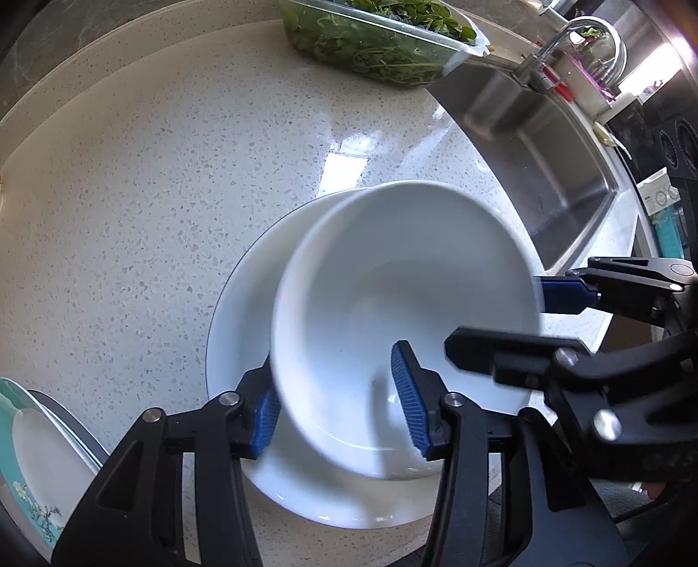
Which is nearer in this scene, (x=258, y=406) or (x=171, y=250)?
(x=258, y=406)

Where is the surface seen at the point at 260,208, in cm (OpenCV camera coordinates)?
(-6.3, -5.5, 18.5)

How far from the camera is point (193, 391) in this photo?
5.89 inches

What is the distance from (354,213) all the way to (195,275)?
132 millimetres

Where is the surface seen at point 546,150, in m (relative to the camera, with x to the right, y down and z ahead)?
(0.640, -0.423, 0.589)

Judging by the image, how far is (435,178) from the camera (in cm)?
22.6

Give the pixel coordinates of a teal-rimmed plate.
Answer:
[26,441]

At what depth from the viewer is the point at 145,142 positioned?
171 mm

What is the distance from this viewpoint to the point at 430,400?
0.250 ft

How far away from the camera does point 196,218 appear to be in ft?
0.569

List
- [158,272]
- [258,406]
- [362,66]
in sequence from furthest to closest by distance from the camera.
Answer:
[362,66], [158,272], [258,406]

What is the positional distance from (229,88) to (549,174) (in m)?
0.900

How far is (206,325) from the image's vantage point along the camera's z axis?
16.2cm

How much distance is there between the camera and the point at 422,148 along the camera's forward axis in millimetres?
229

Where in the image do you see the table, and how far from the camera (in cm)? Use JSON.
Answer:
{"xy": [175, 175], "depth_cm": 17.5}

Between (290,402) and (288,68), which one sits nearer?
(290,402)

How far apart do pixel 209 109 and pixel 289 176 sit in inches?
4.84

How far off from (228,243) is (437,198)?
0.472ft

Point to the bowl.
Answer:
(406, 314)

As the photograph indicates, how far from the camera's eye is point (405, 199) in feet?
0.319
